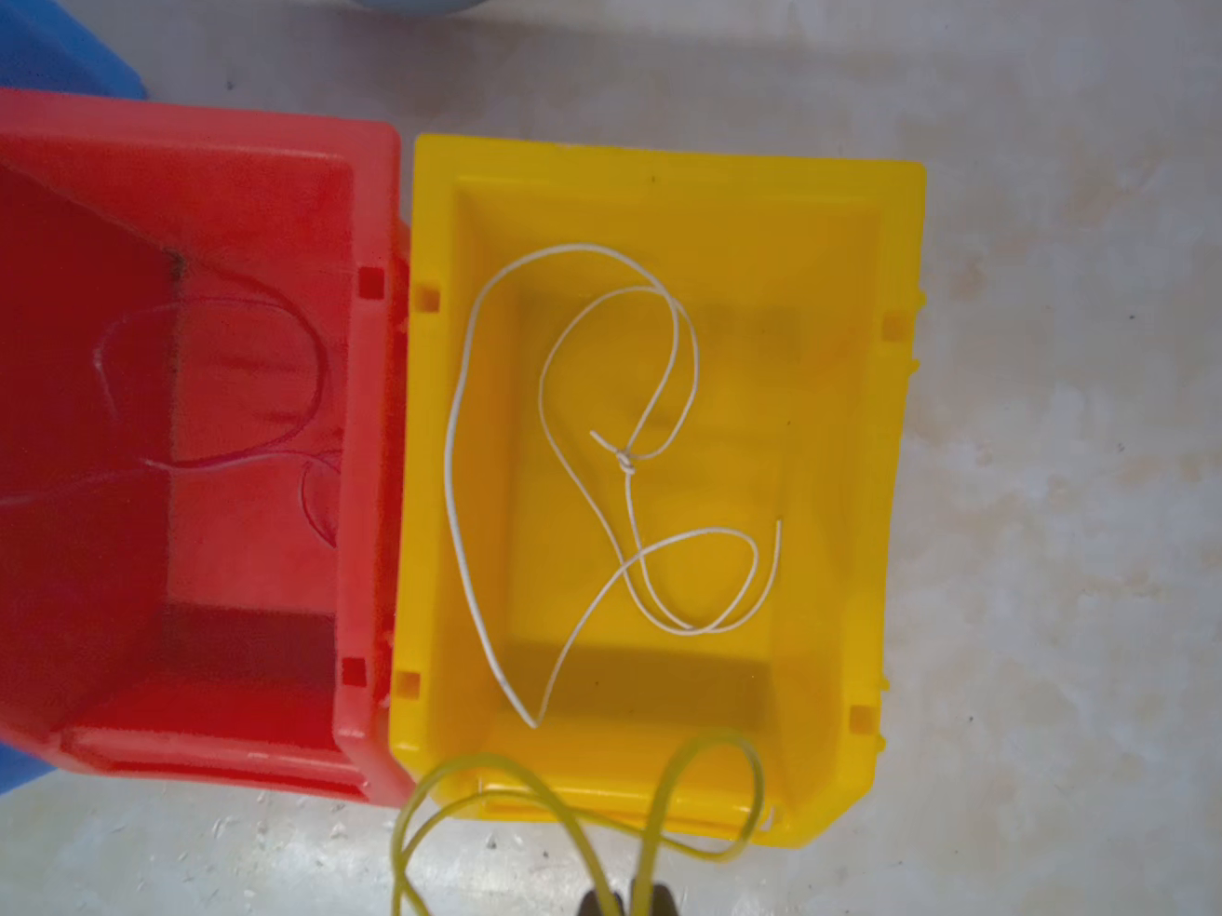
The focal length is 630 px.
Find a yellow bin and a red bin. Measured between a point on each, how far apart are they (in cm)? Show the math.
Yellow bin: pixel (778, 244), depth ≈ 16.8 cm
Red bin: pixel (157, 263), depth ≈ 20.8 cm
Gap in the image plane ≈ 19.7 cm
Depth gap = 20.8 − 16.8 = 4.0 cm
Straight-line distance = √(gap in the image plane² + depth gap²) = √(19.7² + 4.0²) = 20.1 cm
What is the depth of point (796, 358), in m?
0.22
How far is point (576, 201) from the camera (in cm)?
15.2
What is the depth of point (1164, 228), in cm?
21.8
